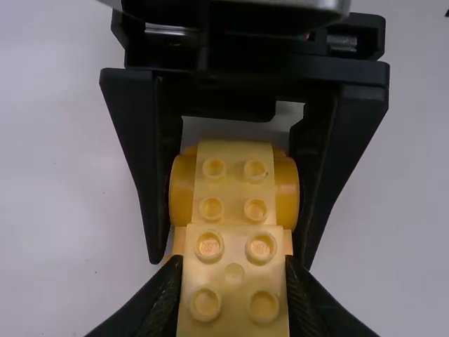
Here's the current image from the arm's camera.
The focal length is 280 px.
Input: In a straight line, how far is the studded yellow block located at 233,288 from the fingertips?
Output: Something like 1.2 cm.
